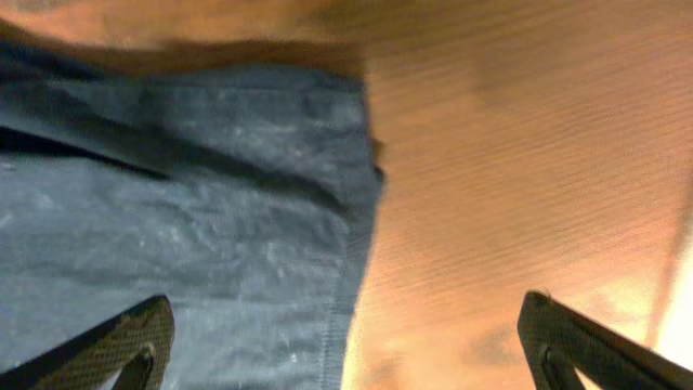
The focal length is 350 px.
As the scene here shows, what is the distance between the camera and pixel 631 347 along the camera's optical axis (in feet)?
0.210

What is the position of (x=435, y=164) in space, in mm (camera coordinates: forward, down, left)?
(153, -13, -40)

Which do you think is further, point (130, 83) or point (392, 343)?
point (392, 343)

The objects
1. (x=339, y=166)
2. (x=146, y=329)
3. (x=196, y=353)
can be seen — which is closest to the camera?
(x=146, y=329)

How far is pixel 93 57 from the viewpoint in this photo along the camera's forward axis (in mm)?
115

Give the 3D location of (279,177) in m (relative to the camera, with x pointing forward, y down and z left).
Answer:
(0.144, -0.007, 0.026)

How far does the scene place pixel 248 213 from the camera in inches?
5.84

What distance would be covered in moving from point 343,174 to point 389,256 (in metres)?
0.049

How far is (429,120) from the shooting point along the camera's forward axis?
14.4 cm

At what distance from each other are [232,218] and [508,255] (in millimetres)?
139

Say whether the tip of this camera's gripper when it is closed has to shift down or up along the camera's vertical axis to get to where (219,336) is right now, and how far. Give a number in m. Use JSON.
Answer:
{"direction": "down", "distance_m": 0.036}

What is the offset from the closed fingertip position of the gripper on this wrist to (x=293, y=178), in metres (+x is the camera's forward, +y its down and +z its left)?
(0.050, -0.041, 0.020)

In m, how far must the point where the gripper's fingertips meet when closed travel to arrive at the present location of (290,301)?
0.083

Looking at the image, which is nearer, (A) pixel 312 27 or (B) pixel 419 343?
(A) pixel 312 27

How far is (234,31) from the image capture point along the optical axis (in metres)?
0.118

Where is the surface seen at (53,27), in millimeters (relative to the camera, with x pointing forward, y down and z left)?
(110, -52, 91)

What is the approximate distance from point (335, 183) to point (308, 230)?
0.98 inches

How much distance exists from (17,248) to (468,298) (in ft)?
0.680

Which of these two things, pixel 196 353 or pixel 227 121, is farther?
pixel 196 353

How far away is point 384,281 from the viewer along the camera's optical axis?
0.579 feet

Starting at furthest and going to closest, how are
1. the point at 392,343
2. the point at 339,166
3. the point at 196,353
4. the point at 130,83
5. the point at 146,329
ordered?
the point at 392,343, the point at 196,353, the point at 339,166, the point at 130,83, the point at 146,329

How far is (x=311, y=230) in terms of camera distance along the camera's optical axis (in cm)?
15.7

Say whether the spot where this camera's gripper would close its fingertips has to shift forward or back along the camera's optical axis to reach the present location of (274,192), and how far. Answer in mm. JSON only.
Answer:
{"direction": "forward", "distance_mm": 51}

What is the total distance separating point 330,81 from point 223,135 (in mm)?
45

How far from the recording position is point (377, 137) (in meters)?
0.143

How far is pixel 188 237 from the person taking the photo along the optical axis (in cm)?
14.8

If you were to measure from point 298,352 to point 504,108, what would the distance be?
157 millimetres
